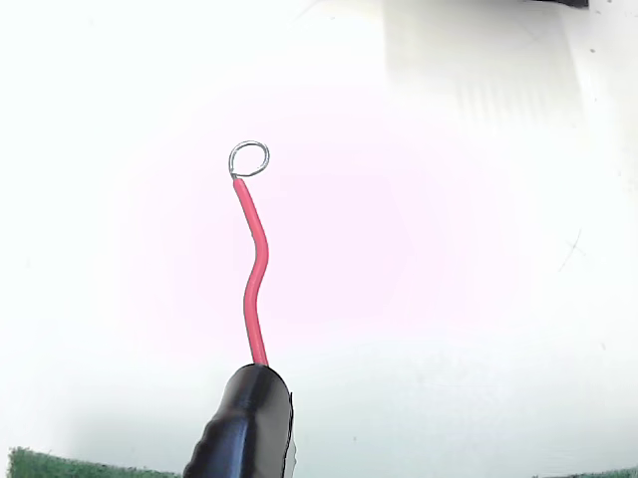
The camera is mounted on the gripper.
Estimate how far from the lens the tabletop at (449, 250) is.
The tabletop at (449, 250) sits about 0.253 m away.

Compare the depth of pixel (290, 216) and pixel (117, 420). Which is farther?
Pixel (290, 216) is the more distant one.

What distance separates pixel (184, 125) from the camera?
Depth: 0.275 m.

what is distance of pixel (585, 101) to the camera
Looks like 0.286 m.

Depth estimate for pixel (383, 113), please.
0.279 m or so.

Camera distance of pixel (487, 106)?
Roughly 0.282 m.

